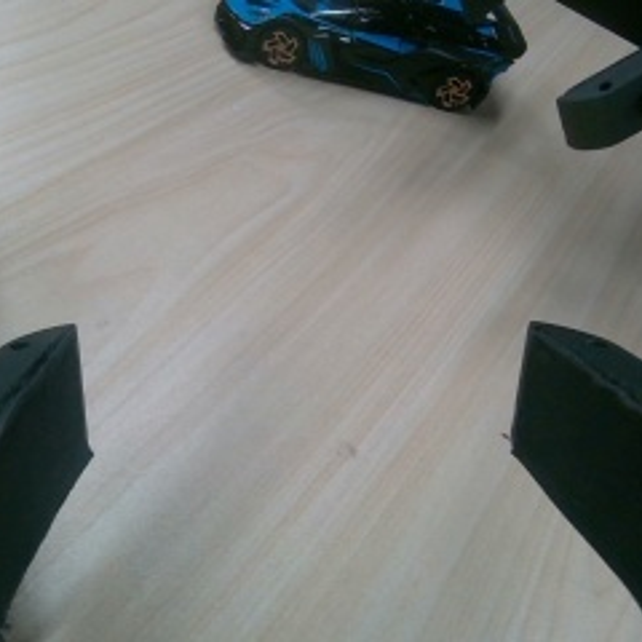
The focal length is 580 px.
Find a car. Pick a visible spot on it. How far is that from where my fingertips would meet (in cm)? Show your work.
Where the fingertips would meet: pixel (293, 359), depth ≈ 11.4 cm
Car: pixel (418, 49), depth ≈ 27.4 cm
Ahead = object depth − fingertip depth = 27.4 − 11.4 = 16.0 cm
Right of the fingertips ≈ 7.3 cm
Down from the fingertips ≈ -13.6 cm
Total distance = √(ahead² + right² + down²) = √(16.0² + 7.3² + (-13.6)²) = 22.2 cm
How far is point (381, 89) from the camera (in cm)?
28.8
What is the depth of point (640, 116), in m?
0.163
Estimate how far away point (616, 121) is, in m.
0.163
